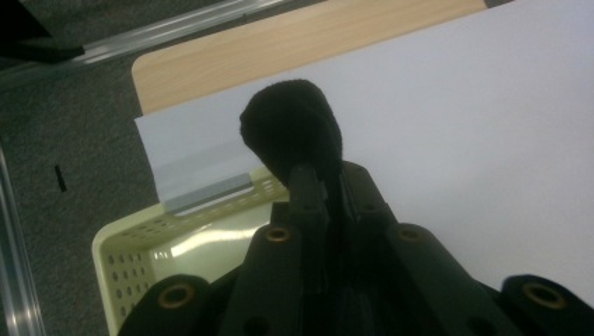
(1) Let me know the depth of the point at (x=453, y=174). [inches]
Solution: 15 inches
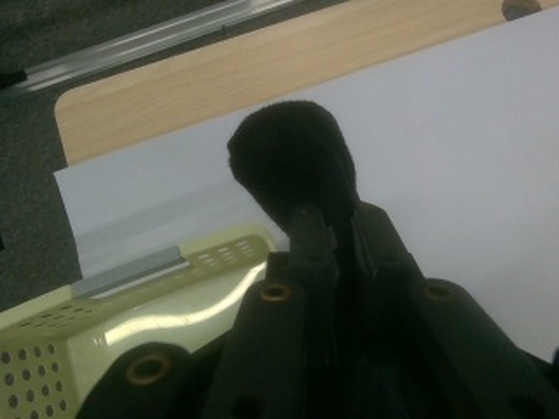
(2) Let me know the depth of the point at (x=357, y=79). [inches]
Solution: 16 inches
